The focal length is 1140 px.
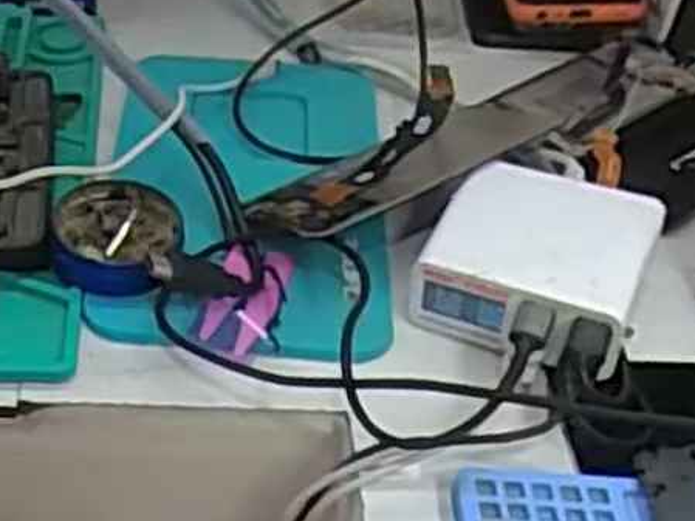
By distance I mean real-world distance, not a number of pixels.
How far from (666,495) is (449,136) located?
0.192 meters

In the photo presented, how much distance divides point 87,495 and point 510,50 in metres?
0.377

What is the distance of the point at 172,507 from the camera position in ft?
1.688

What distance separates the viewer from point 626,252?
51.2 cm

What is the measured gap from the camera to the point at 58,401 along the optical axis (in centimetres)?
45.6

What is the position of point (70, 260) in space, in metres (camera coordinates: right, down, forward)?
(-0.122, 0.000, 0.490)

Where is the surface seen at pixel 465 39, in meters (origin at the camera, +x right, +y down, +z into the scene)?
(0.066, -0.133, 0.709)

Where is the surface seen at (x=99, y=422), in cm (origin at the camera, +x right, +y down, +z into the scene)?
(-10.4, 6.8, 46.6)

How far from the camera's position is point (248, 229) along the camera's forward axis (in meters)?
0.525

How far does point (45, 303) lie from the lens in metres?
0.490

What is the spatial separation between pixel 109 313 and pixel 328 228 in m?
0.105

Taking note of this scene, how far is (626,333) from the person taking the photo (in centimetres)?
52.2

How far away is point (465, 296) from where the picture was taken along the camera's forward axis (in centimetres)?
50.3

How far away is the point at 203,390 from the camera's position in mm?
470

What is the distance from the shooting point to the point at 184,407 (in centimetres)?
46.9
